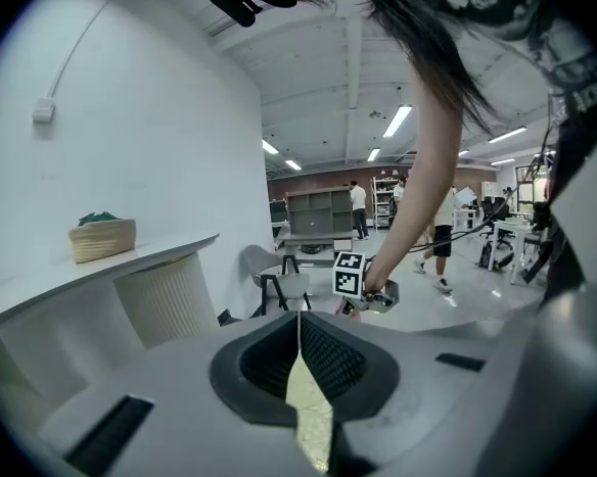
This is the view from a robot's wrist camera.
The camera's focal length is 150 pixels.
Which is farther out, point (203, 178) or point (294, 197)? point (294, 197)
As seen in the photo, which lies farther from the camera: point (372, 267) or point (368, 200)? point (368, 200)
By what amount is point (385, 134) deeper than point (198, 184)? 1.78 meters
